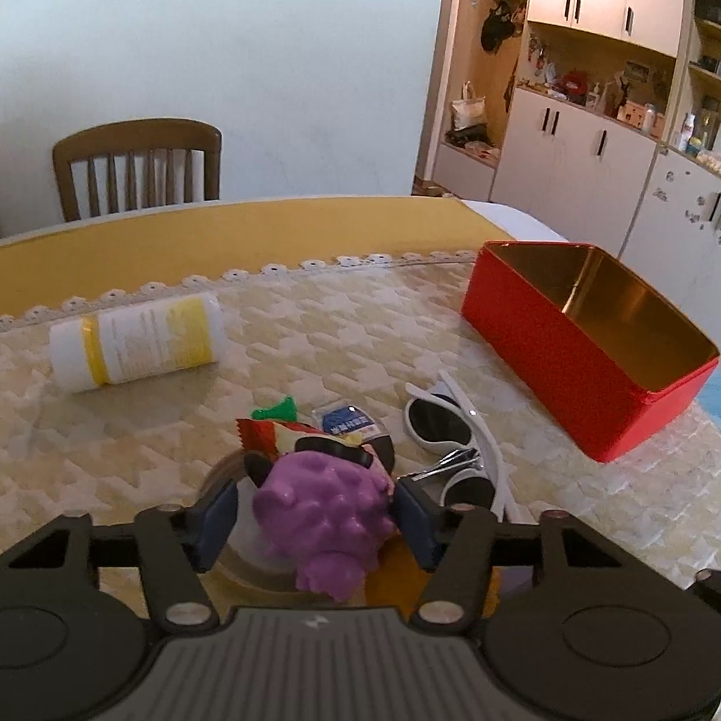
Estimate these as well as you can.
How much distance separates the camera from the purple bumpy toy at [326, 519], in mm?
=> 136 mm.
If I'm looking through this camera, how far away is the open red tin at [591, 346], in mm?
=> 227 mm.
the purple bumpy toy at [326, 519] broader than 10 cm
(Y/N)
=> N.
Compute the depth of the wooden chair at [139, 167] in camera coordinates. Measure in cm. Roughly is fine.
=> 94 cm.
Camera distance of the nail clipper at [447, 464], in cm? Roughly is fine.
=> 22 cm.
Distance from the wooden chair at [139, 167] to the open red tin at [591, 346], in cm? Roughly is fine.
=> 109 cm.
